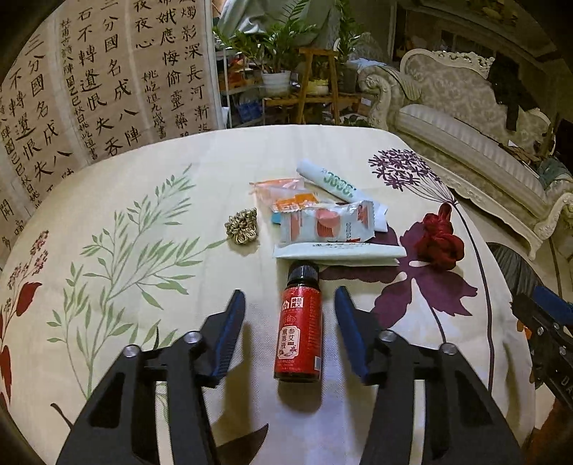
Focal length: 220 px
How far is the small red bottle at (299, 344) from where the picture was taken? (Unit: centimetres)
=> About 9.7 centimetres from the camera.
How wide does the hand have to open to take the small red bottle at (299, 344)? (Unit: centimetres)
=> Roughly 2.2 centimetres.
